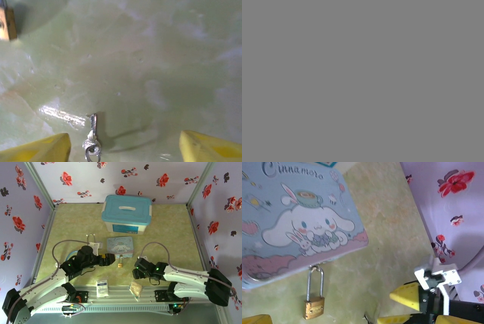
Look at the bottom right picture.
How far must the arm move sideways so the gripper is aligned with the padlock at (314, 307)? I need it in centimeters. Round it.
left: 5 cm
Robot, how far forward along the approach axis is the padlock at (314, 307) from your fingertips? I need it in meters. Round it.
about 0.10 m
